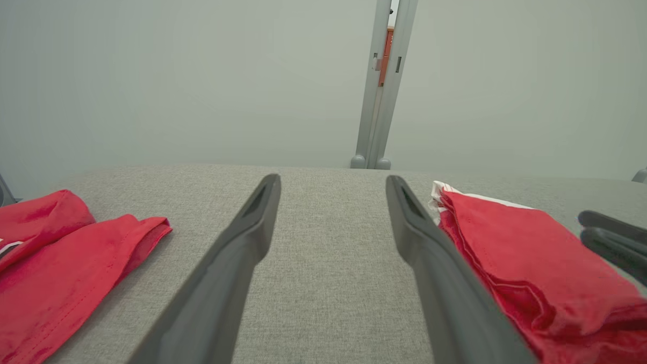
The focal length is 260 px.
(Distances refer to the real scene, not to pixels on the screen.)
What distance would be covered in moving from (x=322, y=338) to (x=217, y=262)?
14.9cm

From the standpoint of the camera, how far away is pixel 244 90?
0.606 meters

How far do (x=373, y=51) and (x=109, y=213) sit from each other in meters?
0.560

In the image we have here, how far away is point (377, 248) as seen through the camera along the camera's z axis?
25.4cm

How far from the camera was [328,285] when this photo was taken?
8.56 inches

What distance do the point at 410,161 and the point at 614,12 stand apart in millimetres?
571

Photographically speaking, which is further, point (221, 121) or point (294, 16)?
point (221, 121)

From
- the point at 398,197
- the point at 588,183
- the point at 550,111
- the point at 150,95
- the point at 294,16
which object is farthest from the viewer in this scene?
the point at 550,111

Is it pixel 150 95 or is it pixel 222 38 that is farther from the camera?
pixel 150 95

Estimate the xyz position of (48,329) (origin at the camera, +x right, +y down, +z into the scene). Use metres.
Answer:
(-0.175, 0.094, 0.161)

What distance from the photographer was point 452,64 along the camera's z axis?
0.585 m

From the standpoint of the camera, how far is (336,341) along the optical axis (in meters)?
0.183

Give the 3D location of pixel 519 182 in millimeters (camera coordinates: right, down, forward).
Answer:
(313, 0, 410)

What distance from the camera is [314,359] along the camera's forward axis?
172 mm

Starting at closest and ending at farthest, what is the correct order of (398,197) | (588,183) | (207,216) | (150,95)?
(398,197), (207,216), (588,183), (150,95)

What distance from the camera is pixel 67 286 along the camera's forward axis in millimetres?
181

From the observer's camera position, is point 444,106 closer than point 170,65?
No

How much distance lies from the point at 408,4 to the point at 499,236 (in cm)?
52.1

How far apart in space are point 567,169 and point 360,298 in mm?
908

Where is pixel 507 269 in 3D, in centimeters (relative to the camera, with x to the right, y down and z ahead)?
(12.3, 5.8, 17.5)

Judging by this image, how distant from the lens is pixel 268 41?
21.78 inches

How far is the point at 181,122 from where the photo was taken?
0.639m

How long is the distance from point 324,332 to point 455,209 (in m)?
0.137
